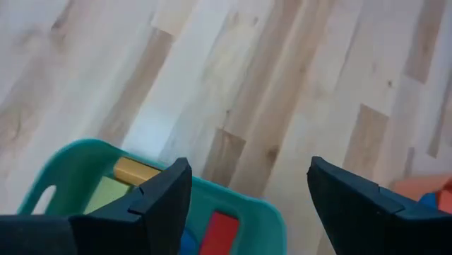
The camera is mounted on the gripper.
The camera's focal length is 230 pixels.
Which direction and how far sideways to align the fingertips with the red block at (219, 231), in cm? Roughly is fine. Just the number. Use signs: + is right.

-2

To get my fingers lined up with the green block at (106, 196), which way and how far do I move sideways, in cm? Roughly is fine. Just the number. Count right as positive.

-14

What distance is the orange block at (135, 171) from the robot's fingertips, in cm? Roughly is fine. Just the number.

16

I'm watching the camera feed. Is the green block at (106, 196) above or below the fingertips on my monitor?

below

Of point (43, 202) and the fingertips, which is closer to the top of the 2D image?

the fingertips

